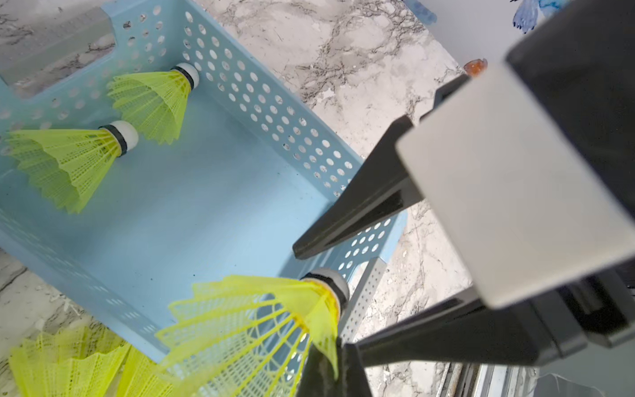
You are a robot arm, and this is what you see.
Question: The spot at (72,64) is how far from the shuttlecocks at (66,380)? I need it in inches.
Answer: Just about 10.0 in.

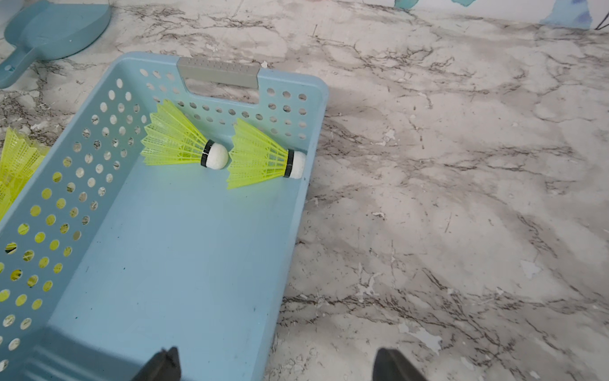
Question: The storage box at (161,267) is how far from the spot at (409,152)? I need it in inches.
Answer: Just about 10.6 in.

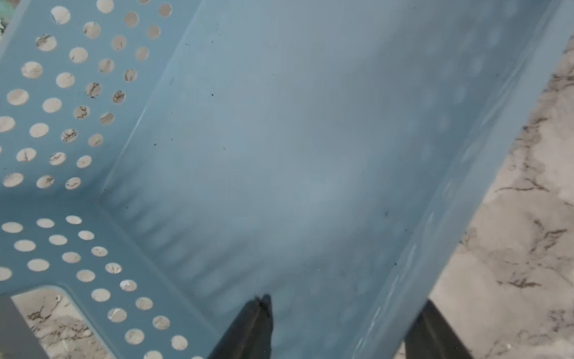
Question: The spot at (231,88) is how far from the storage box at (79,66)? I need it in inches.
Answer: Just about 3.2 in.

